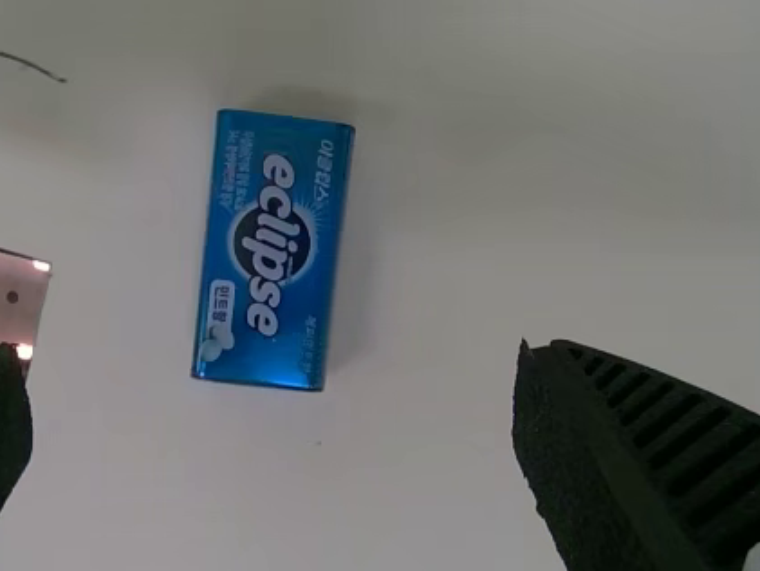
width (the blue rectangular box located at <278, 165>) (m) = 0.04
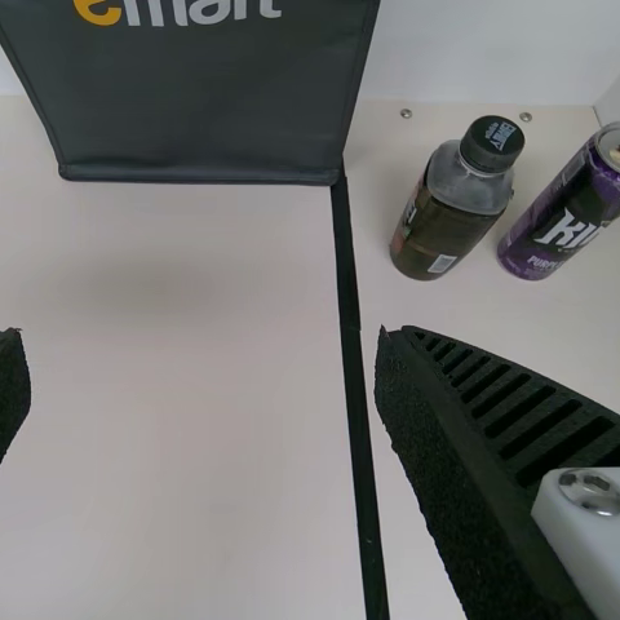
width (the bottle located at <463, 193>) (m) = 0.06
